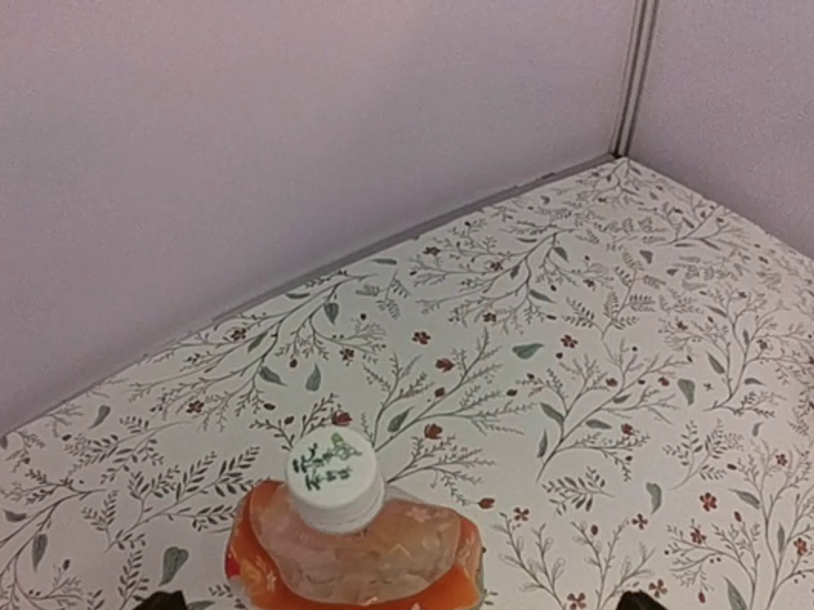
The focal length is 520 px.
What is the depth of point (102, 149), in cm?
34.9
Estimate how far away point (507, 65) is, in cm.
58.5
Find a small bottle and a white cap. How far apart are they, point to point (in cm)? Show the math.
Small bottle: pixel (360, 572), depth ≈ 17.8 cm
White cap: pixel (335, 484), depth ≈ 15.3 cm
Gap across the image ≈ 3.9 cm
Depth gap = 17.8 − 15.3 = 2.5 cm
Straight-line distance = √(gap across the image² + depth gap²) = √(3.9² + 2.5²) = 4.6 cm
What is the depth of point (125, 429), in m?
0.405
